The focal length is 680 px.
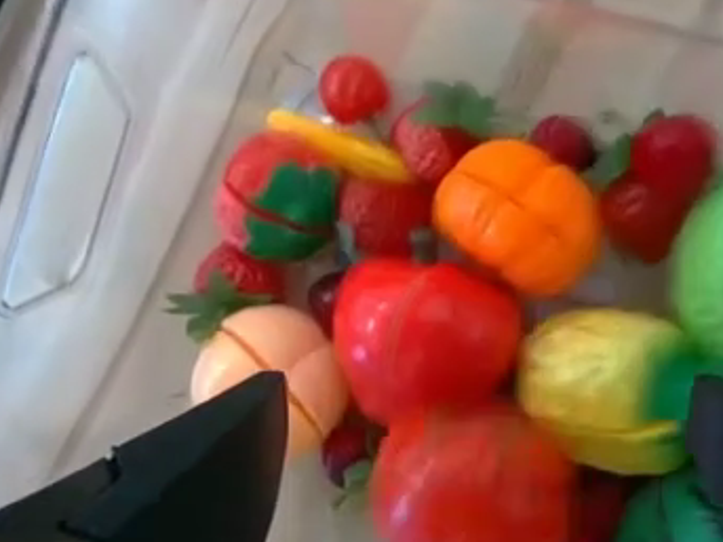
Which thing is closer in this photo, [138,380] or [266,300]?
[266,300]

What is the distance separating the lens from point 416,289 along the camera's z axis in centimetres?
20.4

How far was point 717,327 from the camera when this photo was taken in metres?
0.180

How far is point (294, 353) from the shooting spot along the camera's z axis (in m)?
0.220

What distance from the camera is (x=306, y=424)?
0.226m

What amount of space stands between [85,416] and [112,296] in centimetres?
5.3

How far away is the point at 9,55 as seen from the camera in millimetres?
327

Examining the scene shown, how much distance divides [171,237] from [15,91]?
4.20 inches

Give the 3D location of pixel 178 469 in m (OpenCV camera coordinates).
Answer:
(-0.019, 0.021, 0.073)

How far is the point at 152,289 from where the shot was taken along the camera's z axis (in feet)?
0.968

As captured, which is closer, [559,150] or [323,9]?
[559,150]

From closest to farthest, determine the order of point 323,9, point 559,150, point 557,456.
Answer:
point 557,456, point 559,150, point 323,9

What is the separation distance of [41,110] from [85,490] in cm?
29.0

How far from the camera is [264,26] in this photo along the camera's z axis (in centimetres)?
28.3

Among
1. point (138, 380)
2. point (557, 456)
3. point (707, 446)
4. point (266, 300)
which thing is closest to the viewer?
point (707, 446)

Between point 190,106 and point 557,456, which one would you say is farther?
point 190,106

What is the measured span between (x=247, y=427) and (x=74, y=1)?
28.9cm

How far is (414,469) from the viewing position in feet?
0.610

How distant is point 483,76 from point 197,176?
12.4 cm

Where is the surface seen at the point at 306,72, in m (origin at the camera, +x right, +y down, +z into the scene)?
(-0.021, -0.079, 0.276)

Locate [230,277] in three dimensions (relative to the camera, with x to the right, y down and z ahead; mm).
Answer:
(-45, 2, 245)

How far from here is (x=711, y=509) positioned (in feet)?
0.545

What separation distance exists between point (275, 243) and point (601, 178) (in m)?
0.111
